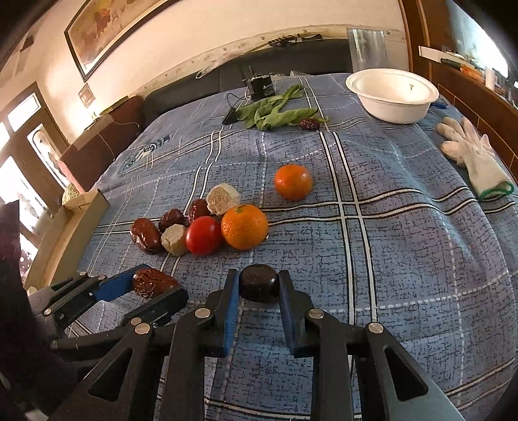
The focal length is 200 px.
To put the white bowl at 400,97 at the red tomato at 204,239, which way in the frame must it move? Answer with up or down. down
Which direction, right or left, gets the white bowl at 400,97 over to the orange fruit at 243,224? left
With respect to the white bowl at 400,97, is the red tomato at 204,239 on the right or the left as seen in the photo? left
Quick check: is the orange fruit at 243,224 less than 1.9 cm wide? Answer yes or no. no
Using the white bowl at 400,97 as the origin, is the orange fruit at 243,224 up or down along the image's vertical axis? down
